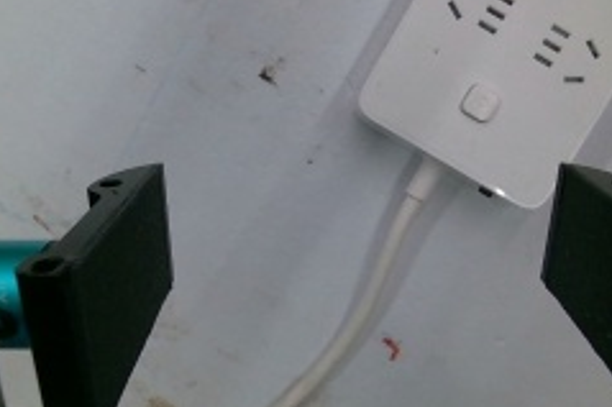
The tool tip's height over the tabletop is 136 mm.
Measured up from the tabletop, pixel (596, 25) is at 29 mm.
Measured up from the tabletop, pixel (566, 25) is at 29 mm.
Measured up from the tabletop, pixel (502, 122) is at 29 mm.
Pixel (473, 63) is 29 mm above the tabletop.
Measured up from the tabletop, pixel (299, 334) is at 0 mm.
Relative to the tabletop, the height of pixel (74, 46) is 0 mm.
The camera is 249 mm above the tabletop.
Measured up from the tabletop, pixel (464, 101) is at 31 mm.
